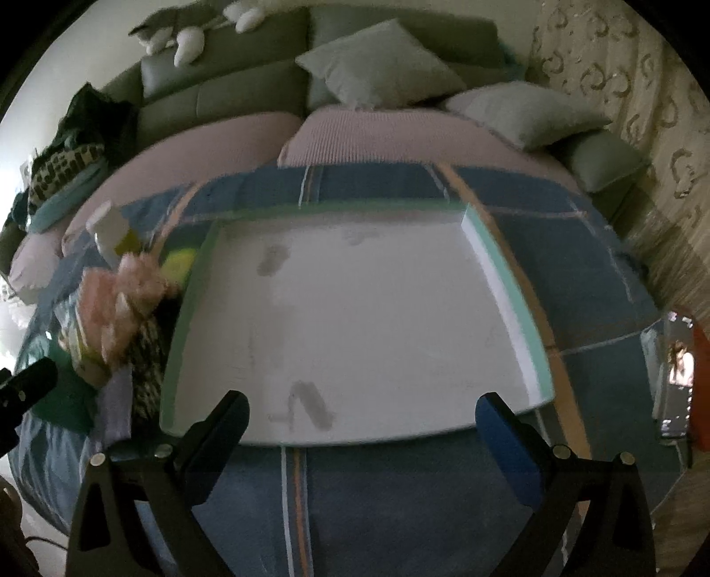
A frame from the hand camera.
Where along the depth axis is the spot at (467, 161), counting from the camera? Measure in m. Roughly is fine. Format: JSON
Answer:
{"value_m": 0.43}
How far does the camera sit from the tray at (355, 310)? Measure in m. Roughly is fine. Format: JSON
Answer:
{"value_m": 0.23}
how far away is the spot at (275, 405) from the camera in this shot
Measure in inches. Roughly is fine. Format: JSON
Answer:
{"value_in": 7}
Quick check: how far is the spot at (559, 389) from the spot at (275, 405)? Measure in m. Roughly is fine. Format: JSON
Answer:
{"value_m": 0.23}
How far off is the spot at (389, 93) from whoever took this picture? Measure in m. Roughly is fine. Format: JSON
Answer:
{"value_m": 0.56}
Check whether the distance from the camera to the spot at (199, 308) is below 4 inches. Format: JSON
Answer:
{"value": false}
